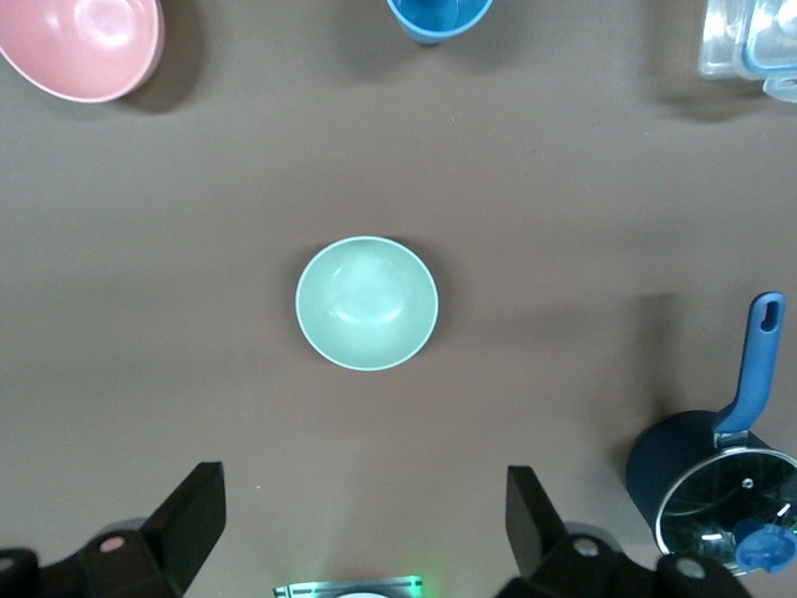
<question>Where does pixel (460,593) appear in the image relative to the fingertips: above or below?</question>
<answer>Below.</answer>
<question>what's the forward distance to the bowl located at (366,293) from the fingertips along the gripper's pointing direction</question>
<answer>34.5 centimetres.</answer>
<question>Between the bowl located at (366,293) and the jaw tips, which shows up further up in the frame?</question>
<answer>The bowl located at (366,293).</answer>
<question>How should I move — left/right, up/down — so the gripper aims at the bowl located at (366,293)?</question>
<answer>2.2 centimetres left, then 2.8 centimetres up.</answer>
